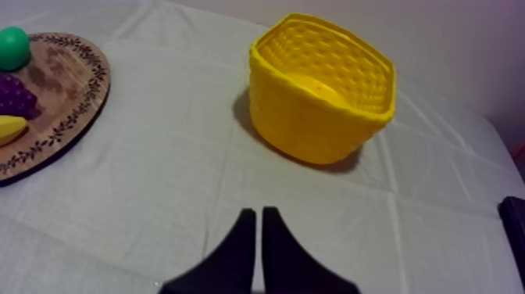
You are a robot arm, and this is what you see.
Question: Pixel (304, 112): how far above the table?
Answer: About 0.078 meters.

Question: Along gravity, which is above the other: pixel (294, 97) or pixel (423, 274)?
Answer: Pixel (294, 97).

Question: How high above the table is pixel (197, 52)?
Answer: About 0.000 meters.

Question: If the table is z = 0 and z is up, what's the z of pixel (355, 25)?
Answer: About 0.068 meters.

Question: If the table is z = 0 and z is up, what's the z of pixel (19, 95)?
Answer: About 0.035 meters.

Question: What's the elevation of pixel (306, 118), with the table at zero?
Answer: About 0.072 meters.

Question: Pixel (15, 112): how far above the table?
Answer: About 0.023 meters.

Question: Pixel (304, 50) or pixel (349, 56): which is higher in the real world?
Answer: Pixel (349, 56).

